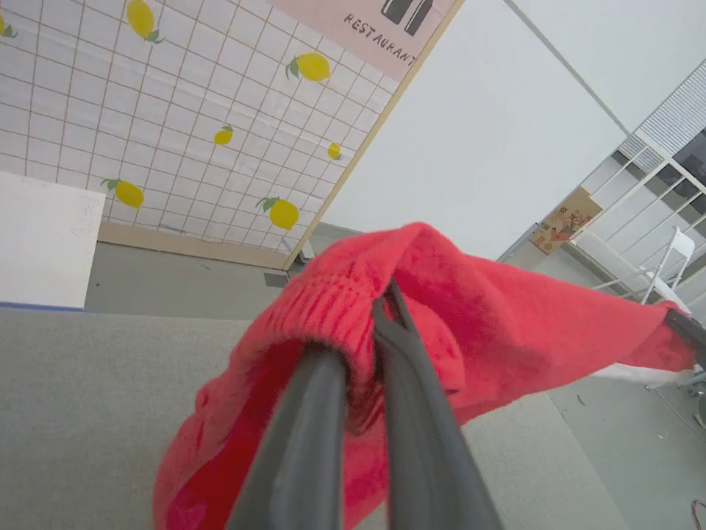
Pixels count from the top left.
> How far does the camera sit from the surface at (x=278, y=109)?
651 millimeters
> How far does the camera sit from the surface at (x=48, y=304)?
496 millimeters
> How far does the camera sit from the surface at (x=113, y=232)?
725 millimeters
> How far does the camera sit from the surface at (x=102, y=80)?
528 millimeters
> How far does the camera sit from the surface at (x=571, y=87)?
997 millimeters
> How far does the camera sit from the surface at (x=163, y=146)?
634 millimeters
